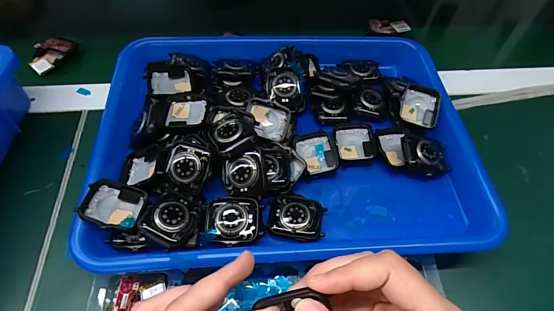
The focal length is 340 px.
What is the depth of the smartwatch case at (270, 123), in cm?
32.0
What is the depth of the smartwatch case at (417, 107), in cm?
33.4
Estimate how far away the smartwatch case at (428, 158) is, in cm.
30.9
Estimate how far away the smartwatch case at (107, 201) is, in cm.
26.0
